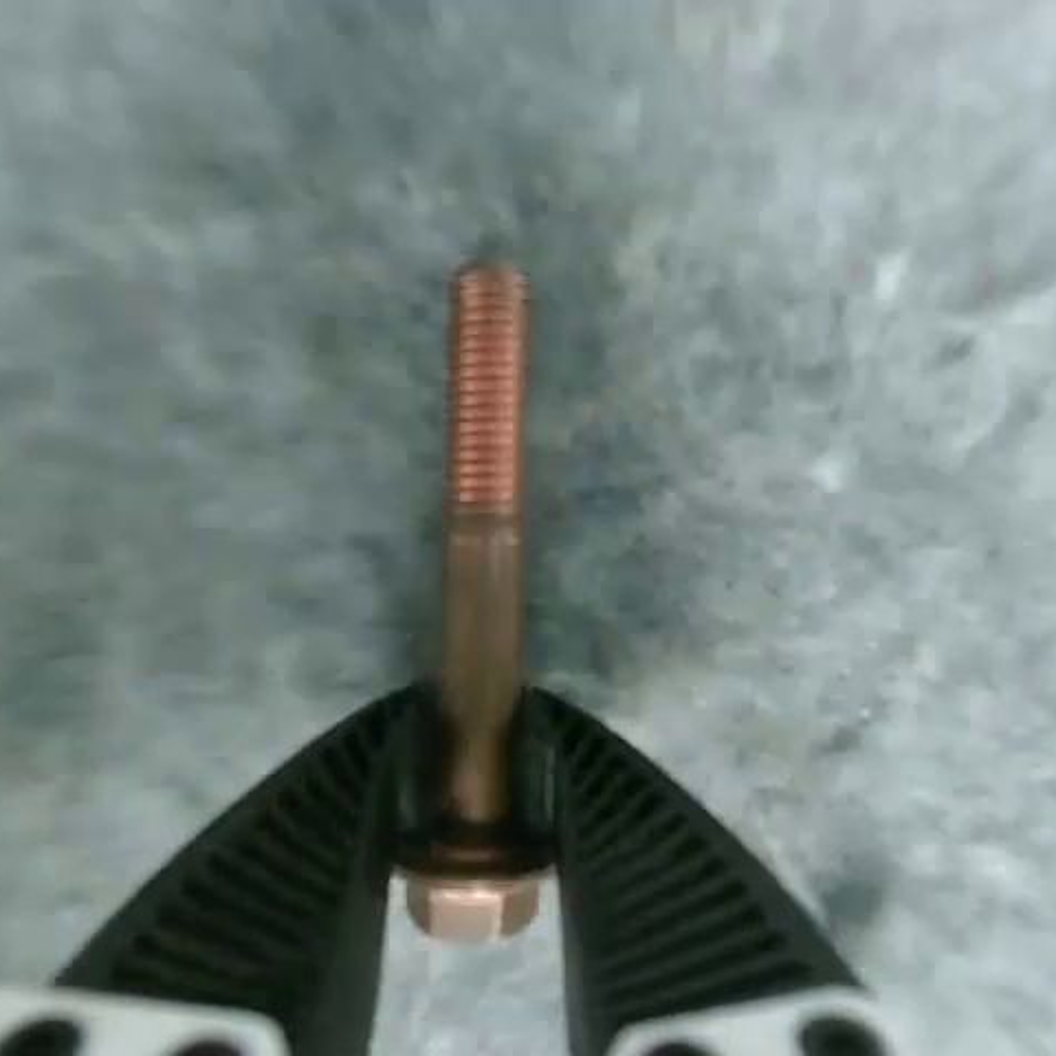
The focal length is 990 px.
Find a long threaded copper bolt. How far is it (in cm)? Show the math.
Location: (480, 687)
Endpoints: (478, 821), (492, 265)
Size in pixels = sqrt((492 - 478)^2 + (821 - 265)^2) = 556 px
Actual size: about 6.9 cm
Depth = focal length * actual size / size in pixels = 990 * 6.9 / 556 = 12.3 cm
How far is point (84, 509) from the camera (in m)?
0.130
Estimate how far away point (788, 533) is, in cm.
13.2
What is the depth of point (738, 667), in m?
0.131
